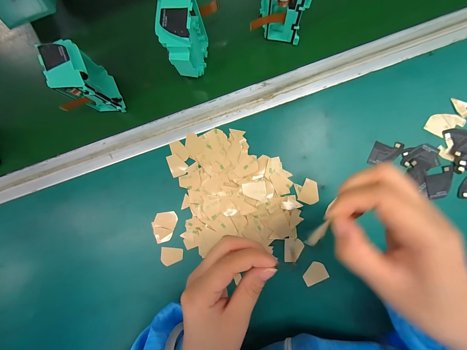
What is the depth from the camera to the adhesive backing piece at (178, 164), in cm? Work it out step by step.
Opposite edges: (172, 154), (180, 176)
Actual size parallel to the image plane ≈ 3.0 cm
Size in the image = √((180 − 172)² + (176 − 154)²) = 23 px
Focal length ≈ 210 px
Depth = focal length × actual size ÷ size in the image = 210 × 3.0 ÷ 23 = 27.4 cm
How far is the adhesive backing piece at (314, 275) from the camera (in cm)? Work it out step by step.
Opposite edges: (302, 278), (325, 267)
Actual size parallel to the image plane ≈ 3.1 cm
Size in the image = √((325 − 302)² + (278 − 267)²) = 25 px
Depth = focal length × actual size ÷ size in the image = 210 × 3.1 ÷ 25 = 26.0 cm
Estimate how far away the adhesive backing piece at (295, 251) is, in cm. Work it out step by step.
Opposite edges: (294, 238), (294, 262)
Actual size parallel to the image plane ≈ 3.0 cm
Size in the image = 262 − 238 = 24 px
Depth = focal length × actual size ÷ size in the image = 210 × 3.0 ÷ 24 = 26.2 cm
